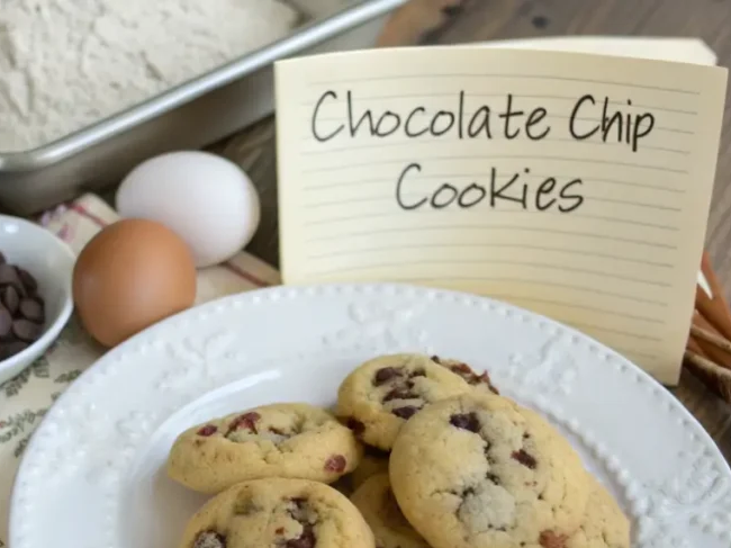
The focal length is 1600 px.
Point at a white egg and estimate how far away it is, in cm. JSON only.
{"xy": [195, 201], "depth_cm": 61.1}
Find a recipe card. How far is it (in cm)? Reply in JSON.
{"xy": [507, 182], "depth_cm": 58.7}
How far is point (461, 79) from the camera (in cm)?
57.2
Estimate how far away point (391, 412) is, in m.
0.524
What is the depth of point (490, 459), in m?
0.501
